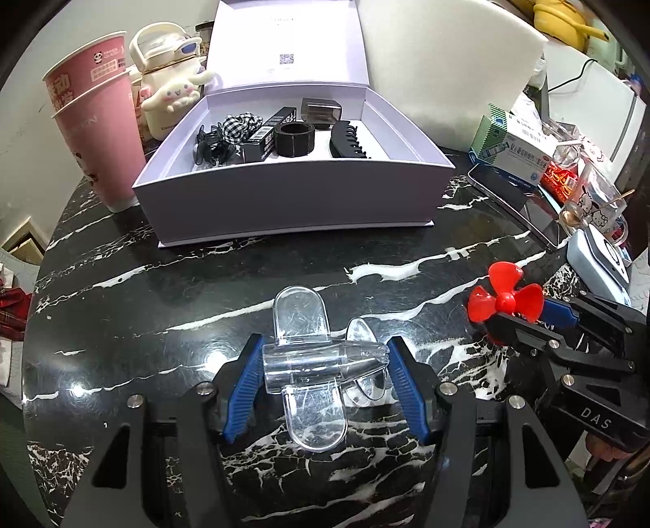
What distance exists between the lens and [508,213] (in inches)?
8.75

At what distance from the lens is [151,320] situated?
0.131 m

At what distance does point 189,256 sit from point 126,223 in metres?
0.099

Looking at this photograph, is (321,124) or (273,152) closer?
(273,152)

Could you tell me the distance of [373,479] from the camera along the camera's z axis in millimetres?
91

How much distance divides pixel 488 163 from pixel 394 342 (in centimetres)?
31.0

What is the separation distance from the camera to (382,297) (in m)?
0.152

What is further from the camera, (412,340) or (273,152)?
(273,152)

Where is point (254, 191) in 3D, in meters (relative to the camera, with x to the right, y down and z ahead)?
(-0.042, -0.051, 0.143)

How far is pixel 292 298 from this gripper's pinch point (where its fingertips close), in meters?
0.031

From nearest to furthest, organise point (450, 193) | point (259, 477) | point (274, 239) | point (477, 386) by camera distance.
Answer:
point (259, 477) → point (477, 386) → point (274, 239) → point (450, 193)

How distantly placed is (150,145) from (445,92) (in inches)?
16.86

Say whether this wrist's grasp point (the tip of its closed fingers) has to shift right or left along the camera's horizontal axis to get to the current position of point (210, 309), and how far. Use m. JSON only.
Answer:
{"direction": "left", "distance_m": 0.069}

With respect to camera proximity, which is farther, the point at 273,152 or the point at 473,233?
the point at 273,152

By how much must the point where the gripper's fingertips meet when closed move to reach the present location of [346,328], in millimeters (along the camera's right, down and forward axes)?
(13, -4, 9)

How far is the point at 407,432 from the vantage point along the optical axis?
0.348 feet

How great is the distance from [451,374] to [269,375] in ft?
0.339

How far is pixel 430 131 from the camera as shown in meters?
0.281

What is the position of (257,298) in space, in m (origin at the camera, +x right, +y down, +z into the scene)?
(-0.040, 0.014, 0.147)

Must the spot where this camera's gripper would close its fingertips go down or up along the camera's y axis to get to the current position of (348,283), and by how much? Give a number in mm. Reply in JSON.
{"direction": "up", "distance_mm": 29}

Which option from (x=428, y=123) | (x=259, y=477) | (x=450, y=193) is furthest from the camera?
(x=428, y=123)

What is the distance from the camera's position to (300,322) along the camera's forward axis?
11.0 centimetres

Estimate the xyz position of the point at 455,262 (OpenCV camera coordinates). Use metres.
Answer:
(0.101, -0.009, 0.173)

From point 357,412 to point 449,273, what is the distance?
0.117 m

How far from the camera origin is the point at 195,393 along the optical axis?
0.071m

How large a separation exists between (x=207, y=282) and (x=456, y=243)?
191mm

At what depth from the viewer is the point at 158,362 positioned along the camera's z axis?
0.117m
